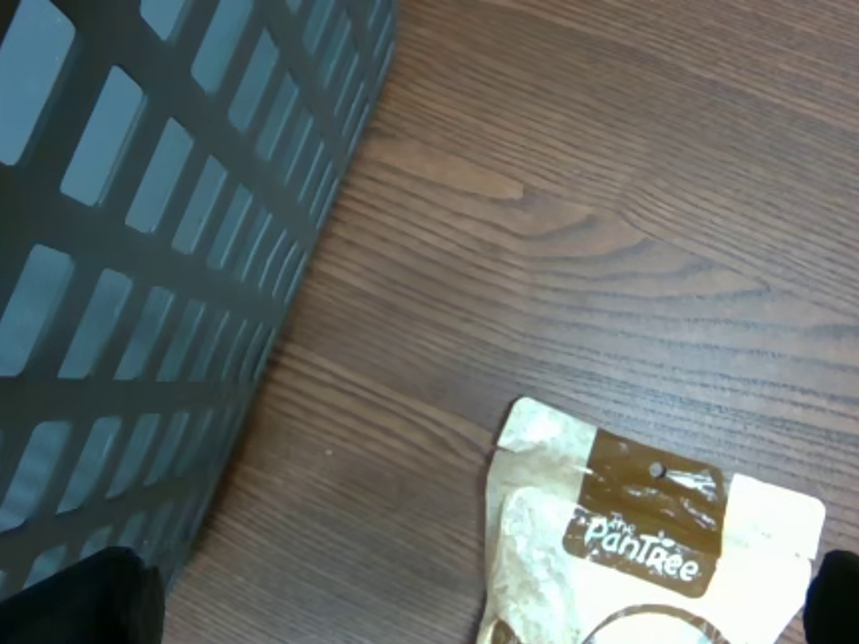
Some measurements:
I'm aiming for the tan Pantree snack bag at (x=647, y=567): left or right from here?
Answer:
The tan Pantree snack bag at (x=647, y=567)? right.
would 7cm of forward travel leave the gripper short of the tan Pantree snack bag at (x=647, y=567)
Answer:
yes
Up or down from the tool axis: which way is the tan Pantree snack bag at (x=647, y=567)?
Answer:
It's down in the gripper's frame.
